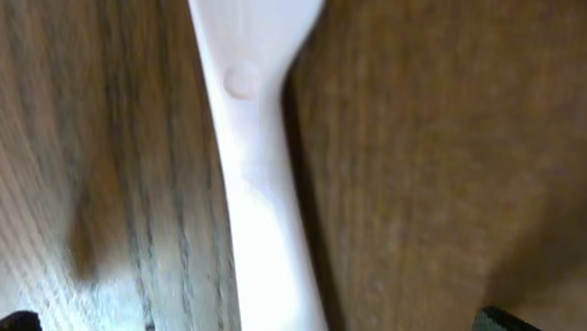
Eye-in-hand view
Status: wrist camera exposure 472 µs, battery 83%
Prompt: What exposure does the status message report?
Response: 472 µs

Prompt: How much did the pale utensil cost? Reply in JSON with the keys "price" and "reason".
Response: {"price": null, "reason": "The photo doesn't show what it cost, so I can't tell."}

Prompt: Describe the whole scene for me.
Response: This is a blurry close-up of a pale, smooth utensil handle lying on a brown surface with a wood grain. The handle widens towards the top, where it goes out of view. Small dark shapes, probably the gripper's fingertips, show at the bottom corners, and light reflects off the surface at the lower left.

Prompt: how far away is the spot at pixel (276, 25) from the camera in this shot
Response: Roughly 7.6 cm

Prompt: How far off is the spot at pixel (21, 168) from the white plastic utensil at (266, 201)?
Response: Roughly 5.1 cm

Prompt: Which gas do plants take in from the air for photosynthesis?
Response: Plants take in carbon dioxide for photosynthesis.

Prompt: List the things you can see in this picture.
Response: A white utensil, a brown wood-grain surface, dark gripper tips

